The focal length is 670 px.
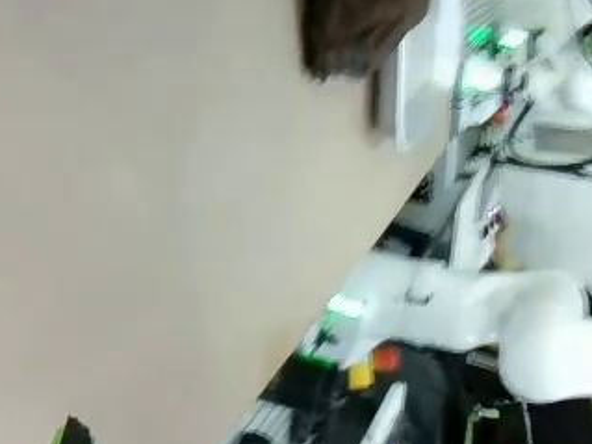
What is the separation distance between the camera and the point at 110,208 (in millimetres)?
291

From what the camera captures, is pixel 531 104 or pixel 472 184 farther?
pixel 472 184

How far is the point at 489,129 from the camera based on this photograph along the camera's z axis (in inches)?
92.29

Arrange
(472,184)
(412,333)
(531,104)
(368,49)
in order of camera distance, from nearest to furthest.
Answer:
(368,49) → (412,333) → (531,104) → (472,184)

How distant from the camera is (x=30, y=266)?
0.818ft

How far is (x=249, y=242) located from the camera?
1.420 ft

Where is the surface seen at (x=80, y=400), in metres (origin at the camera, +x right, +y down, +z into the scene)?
(-0.099, 0.084, 0.296)

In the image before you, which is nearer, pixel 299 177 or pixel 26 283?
pixel 26 283

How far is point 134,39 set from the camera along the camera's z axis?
0.283m

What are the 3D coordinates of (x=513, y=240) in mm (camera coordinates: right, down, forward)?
(1247, 107, 3735)

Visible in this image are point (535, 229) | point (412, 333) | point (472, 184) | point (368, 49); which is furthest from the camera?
point (535, 229)

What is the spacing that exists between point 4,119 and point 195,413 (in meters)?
0.246

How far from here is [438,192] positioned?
206.7cm

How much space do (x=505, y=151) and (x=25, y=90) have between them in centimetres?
225.0

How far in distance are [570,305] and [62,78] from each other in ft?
2.633

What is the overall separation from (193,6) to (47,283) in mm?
153

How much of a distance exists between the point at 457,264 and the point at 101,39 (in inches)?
78.40

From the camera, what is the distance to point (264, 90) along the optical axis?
0.408 meters

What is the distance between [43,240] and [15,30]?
0.275 feet

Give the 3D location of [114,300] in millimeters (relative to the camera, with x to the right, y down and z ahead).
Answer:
(-85, 37, 307)

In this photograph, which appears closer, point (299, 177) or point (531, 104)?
point (299, 177)

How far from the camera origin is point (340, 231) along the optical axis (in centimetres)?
60.2

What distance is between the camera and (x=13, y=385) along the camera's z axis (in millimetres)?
251
